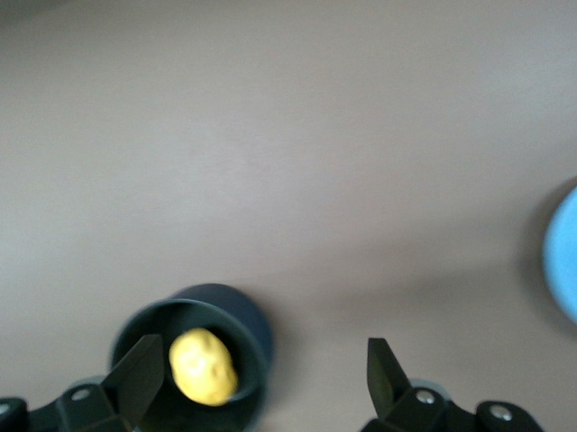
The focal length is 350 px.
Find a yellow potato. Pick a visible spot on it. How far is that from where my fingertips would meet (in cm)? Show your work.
Where the fingertips would meet: pixel (267, 344), depth ≈ 16.4 cm
Yellow potato: pixel (205, 377), depth ≈ 37.7 cm
Ahead = object depth - fingertip depth = 37.7 - 16.4 = 21.3 cm
Right of the fingertips ≈ -8.2 cm
Down from the fingertips ≈ 11.5 cm
Total distance = √(ahead² + right² + down²) = √(21.3² + (-8.2)² + 11.5²) = 25.6 cm
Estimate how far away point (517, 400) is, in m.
0.402
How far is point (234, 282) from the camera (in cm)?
43.1
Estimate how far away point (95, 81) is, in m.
0.432
